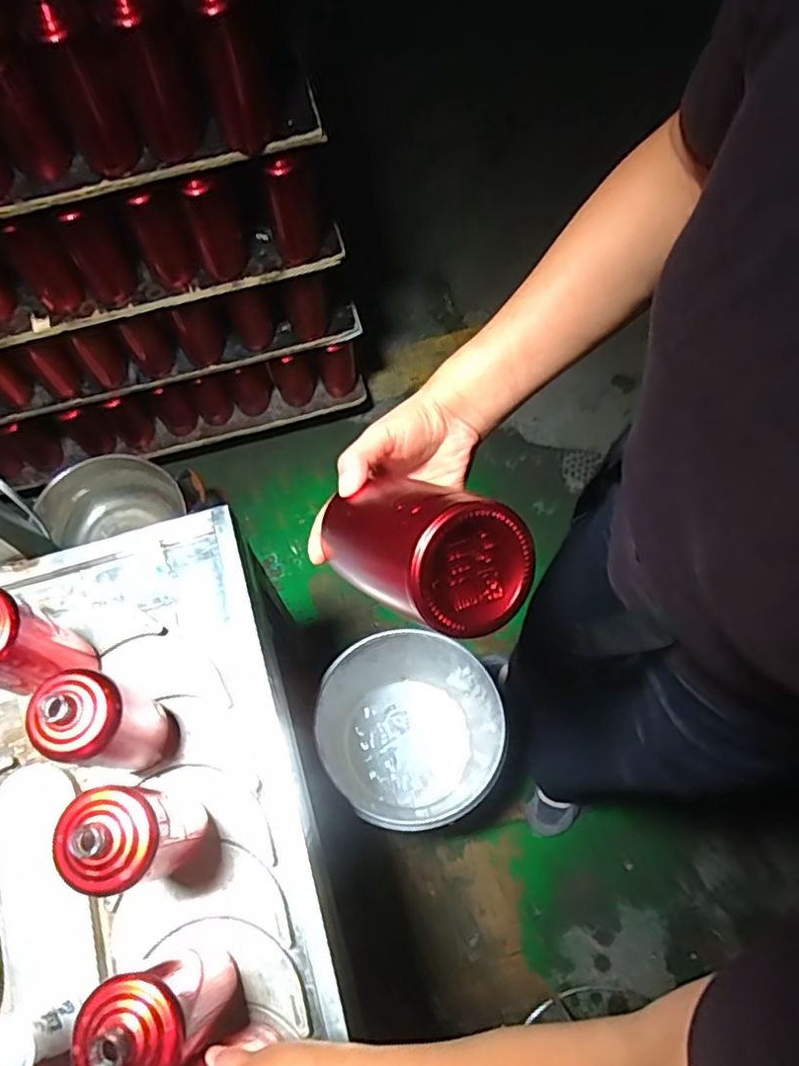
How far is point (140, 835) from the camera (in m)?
0.537
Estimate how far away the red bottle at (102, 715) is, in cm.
60.7
